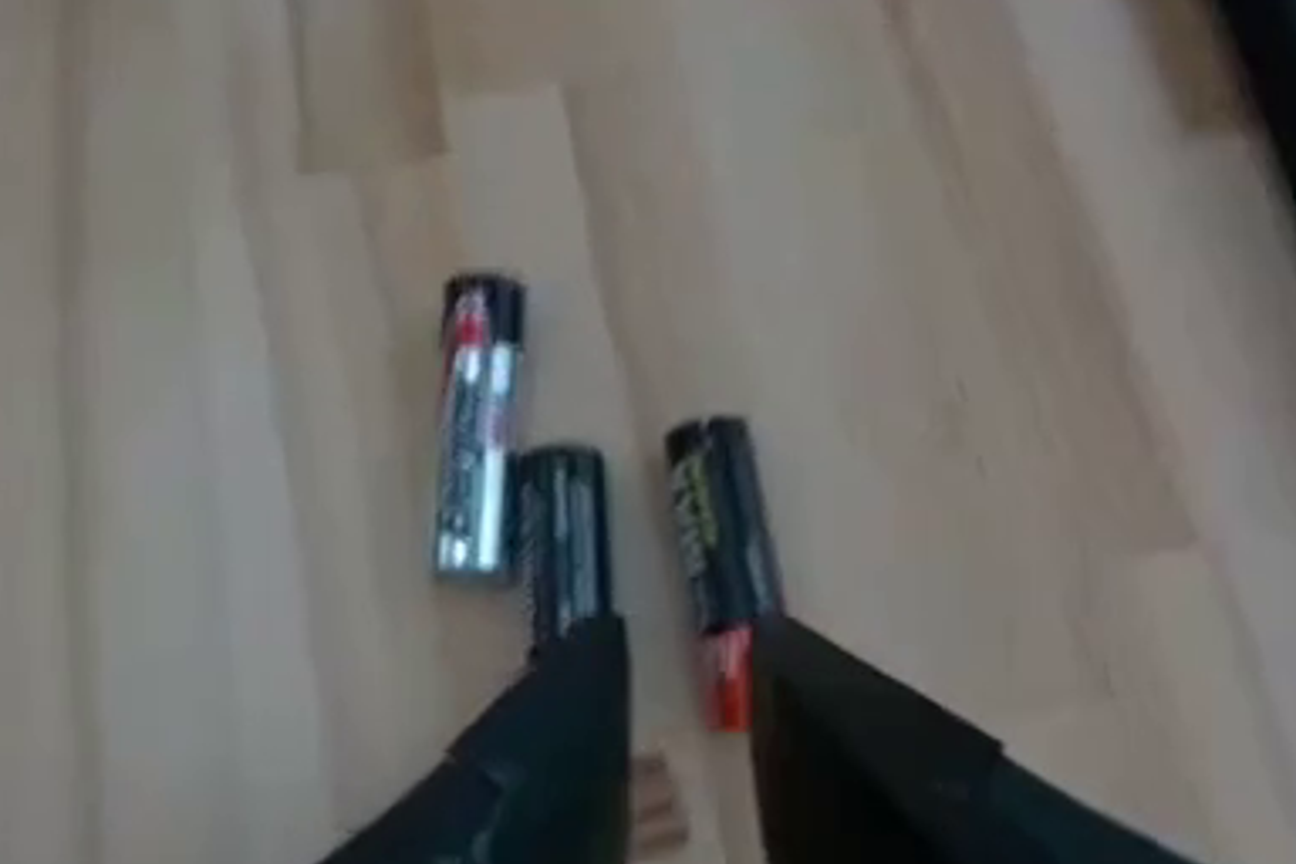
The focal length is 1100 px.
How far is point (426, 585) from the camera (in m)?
0.17
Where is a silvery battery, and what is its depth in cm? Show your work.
Pixel: (484, 298)
Edges: (470, 577), (486, 274)
Size in the image = √((486 − 470)² + (577 − 274)²) = 303 px
Actual size ≈ 4.9 cm
Distance from the camera = focal length × actual size ÷ size in the image = 1100 × 4.9 ÷ 303 = 17.8 cm
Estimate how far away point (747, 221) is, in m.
0.20
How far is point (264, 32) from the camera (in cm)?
20.0
